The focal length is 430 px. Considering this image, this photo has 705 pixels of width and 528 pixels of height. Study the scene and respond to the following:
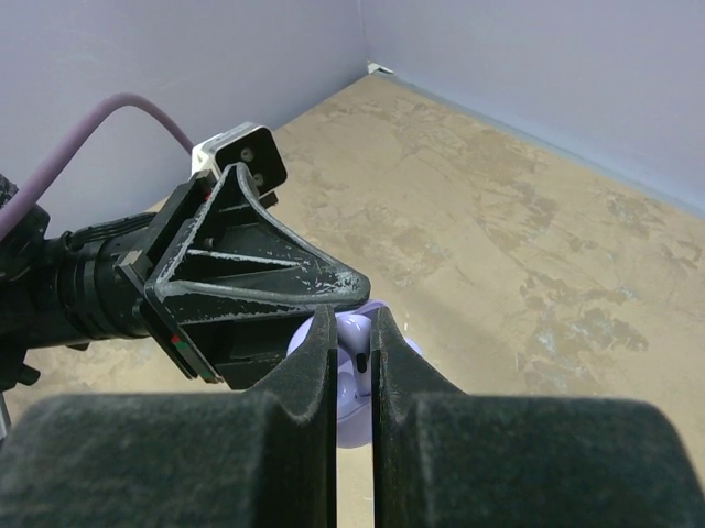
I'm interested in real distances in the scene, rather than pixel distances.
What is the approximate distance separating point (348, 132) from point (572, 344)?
1.483 ft

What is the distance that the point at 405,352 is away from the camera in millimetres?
101

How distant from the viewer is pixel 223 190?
0.218 meters

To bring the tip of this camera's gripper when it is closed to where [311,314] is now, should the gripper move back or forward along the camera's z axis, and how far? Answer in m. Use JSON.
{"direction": "forward", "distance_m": 0.020}

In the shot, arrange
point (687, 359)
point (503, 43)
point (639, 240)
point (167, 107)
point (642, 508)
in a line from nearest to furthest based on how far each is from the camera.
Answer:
point (642, 508)
point (687, 359)
point (639, 240)
point (503, 43)
point (167, 107)

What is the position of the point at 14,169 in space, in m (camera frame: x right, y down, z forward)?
(-0.438, -0.127, 0.543)

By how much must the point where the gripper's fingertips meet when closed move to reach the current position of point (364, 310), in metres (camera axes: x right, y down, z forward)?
(0.003, -0.001, 0.012)

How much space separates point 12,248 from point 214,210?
9.0 cm

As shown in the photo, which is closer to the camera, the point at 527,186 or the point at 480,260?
the point at 480,260

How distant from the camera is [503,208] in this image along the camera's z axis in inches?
20.99

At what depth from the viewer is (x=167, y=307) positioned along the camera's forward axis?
16.9 centimetres

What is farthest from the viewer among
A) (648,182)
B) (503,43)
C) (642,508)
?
(503,43)

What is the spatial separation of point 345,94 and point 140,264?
0.660 m

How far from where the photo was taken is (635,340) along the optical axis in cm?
40.5

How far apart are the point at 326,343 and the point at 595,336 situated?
1.280ft

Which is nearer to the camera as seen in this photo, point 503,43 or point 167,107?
point 503,43

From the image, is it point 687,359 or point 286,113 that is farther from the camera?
point 286,113

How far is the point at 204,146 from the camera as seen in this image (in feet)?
0.873

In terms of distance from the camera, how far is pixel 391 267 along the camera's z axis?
50.4cm

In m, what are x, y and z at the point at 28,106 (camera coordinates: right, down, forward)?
(-0.403, -0.199, 0.519)

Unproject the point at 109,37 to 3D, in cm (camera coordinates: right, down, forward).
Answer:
(-31.4, -29.1, 53.6)

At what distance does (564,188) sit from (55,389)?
2.109ft

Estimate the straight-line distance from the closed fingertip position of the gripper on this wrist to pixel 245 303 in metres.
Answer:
0.045

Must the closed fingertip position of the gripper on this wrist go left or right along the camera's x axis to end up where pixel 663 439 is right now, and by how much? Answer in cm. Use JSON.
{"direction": "right", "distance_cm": 2.5}

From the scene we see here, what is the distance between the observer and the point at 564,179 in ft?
1.792

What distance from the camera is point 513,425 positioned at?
0.033 metres

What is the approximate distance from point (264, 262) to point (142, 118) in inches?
21.69
